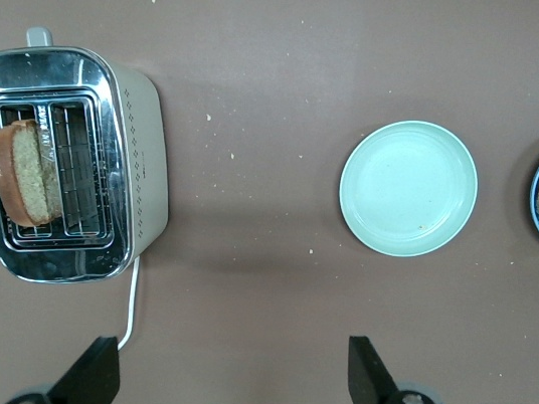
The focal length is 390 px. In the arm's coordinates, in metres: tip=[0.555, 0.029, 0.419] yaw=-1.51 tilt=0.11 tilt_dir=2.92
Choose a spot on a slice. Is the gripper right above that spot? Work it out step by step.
Slice: at (27, 182)
Where the gripper would land: (261, 182)
Offset right in the picture: about -0.219 m
Offset up in the picture: about 0.039 m
Picture right, in the arm's axes = (cos(yaw), sin(yaw)) = (cos(-1.51), sin(-1.51)) = (0.061, -0.998)
Picture up, in the arm's axes = (-sin(yaw), cos(yaw)) = (0.998, 0.061)
Move = offset right * picture right + offset up * picture up = -0.219 * (0.061, -0.998) + 0.039 * (0.998, 0.061) = (0.026, 0.221) m
Target = tip + move = (0.555, 0.029) + (0.026, 0.221) = (0.581, 0.250) m
Distance to move = sqrt(0.026^2 + 0.221^2) = 0.223 m
Lined up (within 0.02 m)? 0.223 >= 0.02, so no
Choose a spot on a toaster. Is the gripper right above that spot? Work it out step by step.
Toaster: at (94, 108)
Where the gripper would land: (261, 182)
Offset right in the picture: about -0.162 m
Offset up in the picture: about 0.109 m
Picture right, in the arm's axes = (cos(yaw), sin(yaw)) = (cos(-1.51), sin(-1.51)) = (0.061, -0.998)
Picture up, in the arm's axes = (-sin(yaw), cos(yaw)) = (0.998, 0.061)
Move = offset right * picture right + offset up * picture up = -0.162 * (0.061, -0.998) + 0.109 * (0.998, 0.061) = (0.099, 0.168) m
Target = tip + move = (0.555, 0.029) + (0.099, 0.168) = (0.654, 0.197) m
Distance to move = sqrt(0.099^2 + 0.168^2) = 0.195 m
Lined up (within 0.02 m)? 0.195 >= 0.02, so no
